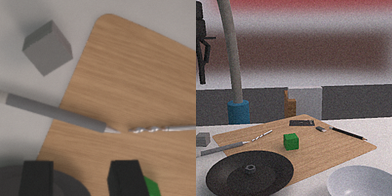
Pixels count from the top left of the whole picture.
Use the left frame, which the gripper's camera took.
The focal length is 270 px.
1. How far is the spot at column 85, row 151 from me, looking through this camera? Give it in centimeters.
32.1 cm
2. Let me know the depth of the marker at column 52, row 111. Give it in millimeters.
268 mm
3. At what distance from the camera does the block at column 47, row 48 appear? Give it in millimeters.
211 mm
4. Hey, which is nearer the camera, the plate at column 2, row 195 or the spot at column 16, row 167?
the spot at column 16, row 167
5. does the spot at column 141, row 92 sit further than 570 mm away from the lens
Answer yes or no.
no
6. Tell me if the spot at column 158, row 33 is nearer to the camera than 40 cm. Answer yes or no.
yes
